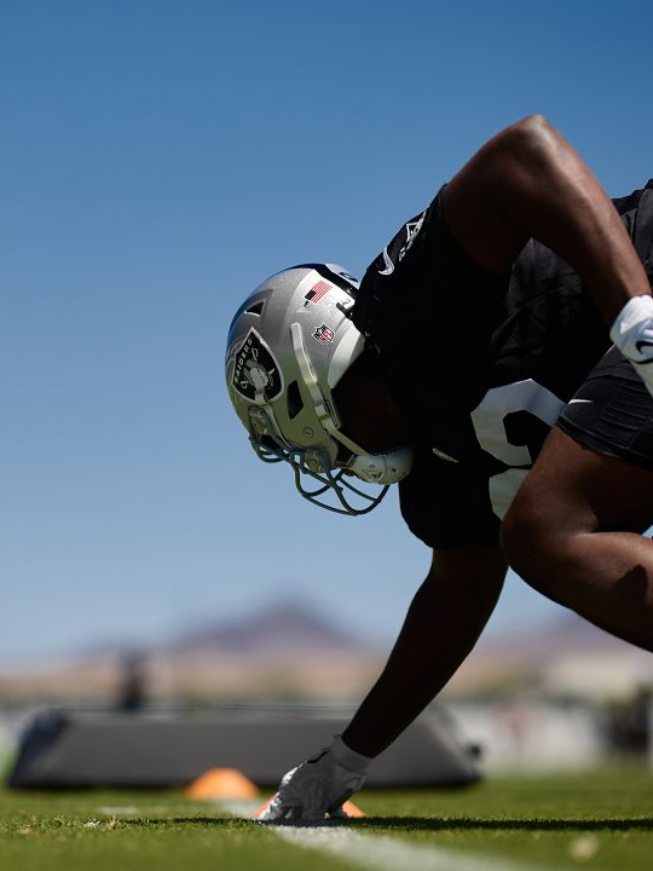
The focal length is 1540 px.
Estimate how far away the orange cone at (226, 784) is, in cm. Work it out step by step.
Edge pixels: (185, 790), (258, 790)
Actual size ≈ 36.6 cm
Size in pixels = 258 − 185 = 73 px
Distance = focal length × actual size / size in pixels = 1540 × 36.6 / 73 = 772.1 cm
